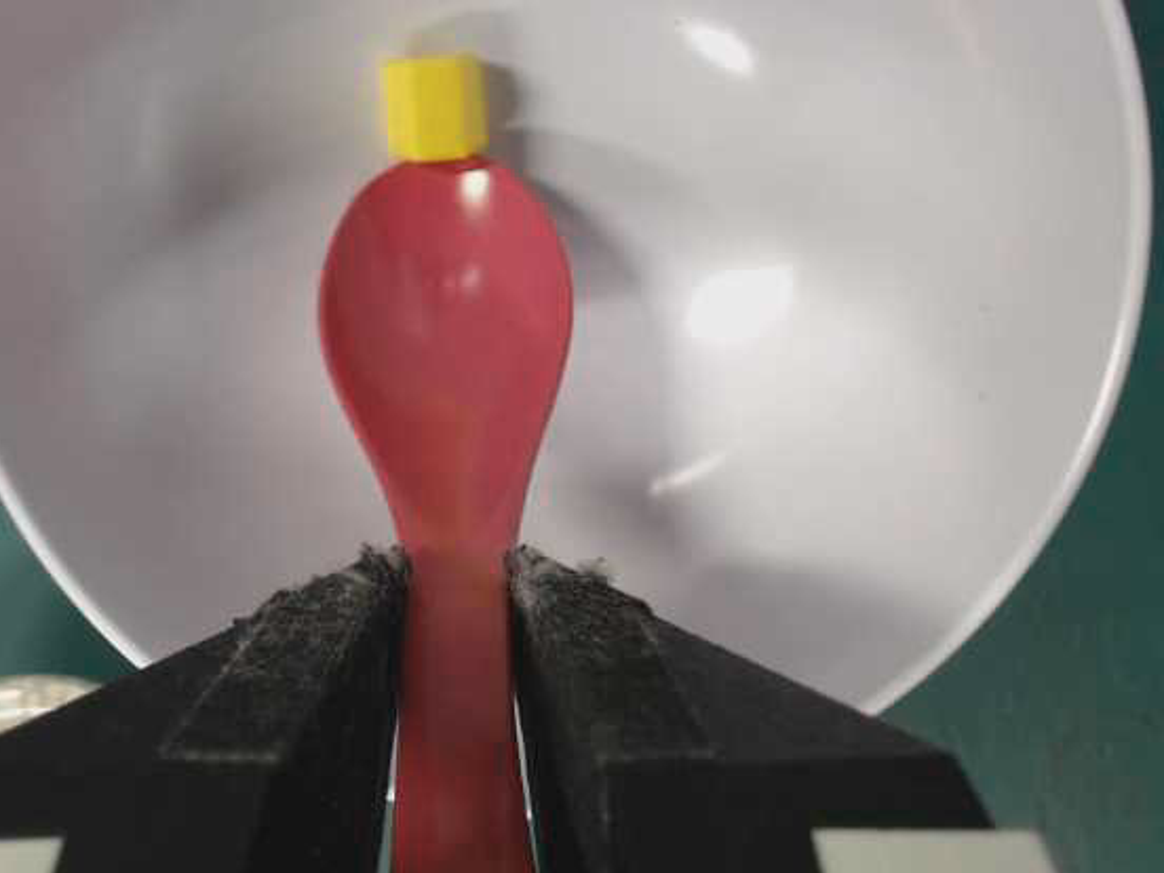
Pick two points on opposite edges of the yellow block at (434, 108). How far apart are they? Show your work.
Real span ≈ 1.5 cm
Endpoints: (386, 112), (485, 105)
Span in the image = √((485 − 386)² + (112 − 105)²) = 99 px
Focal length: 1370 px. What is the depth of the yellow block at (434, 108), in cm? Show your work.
Distance = focal length × real span ÷ span in the image = 1370 × 1.5 ÷ 99 = 20.8 cm
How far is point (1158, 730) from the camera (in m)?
0.255
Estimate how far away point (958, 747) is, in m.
0.257
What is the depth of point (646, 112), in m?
0.226
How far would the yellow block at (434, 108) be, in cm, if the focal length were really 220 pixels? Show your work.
Distance = focal length × real span ÷ span in the image = 220 × 1.5 ÷ 99 = 3.3 cm
